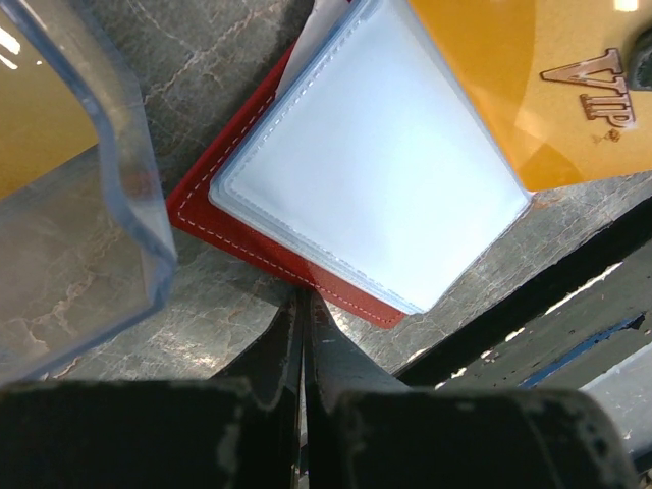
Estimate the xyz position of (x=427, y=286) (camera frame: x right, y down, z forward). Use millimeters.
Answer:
(34, 14, 151)

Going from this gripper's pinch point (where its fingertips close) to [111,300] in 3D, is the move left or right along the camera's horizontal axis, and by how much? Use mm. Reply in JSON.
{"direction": "left", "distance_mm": 54}

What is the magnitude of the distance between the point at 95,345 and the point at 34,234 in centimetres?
4.3

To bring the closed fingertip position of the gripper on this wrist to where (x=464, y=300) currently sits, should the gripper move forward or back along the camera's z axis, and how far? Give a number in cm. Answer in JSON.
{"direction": "forward", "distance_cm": 4.0}

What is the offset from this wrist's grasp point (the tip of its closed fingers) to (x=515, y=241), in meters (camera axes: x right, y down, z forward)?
(0.083, -0.020, 0.028)

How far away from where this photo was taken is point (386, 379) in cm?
7.9

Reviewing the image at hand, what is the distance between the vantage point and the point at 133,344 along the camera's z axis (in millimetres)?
137

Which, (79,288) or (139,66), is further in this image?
(79,288)

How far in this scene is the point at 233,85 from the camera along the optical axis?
0.328 ft

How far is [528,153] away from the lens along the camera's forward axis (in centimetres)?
12.7

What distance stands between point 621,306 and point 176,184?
9.72 inches

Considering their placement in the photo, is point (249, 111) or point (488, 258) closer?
point (249, 111)

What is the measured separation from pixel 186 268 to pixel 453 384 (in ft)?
0.541

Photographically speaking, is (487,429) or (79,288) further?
(79,288)

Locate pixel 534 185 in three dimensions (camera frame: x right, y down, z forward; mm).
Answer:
(64, -18, 138)

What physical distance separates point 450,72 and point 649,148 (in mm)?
57

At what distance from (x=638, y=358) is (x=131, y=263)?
32.9 centimetres

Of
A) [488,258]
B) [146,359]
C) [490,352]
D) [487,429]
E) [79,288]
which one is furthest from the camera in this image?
[490,352]

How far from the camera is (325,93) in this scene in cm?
10.1

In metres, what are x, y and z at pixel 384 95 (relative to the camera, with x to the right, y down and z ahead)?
(0.014, -0.036, 0.107)

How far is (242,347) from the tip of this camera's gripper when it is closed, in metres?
0.029

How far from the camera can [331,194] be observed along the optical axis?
0.381 feet

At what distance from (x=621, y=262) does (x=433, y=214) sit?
0.142 metres

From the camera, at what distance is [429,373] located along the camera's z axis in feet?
0.733

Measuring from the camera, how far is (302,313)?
12.1cm

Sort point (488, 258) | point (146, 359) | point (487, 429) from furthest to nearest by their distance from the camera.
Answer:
point (488, 258) > point (146, 359) > point (487, 429)

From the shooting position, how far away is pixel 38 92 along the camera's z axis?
70 mm
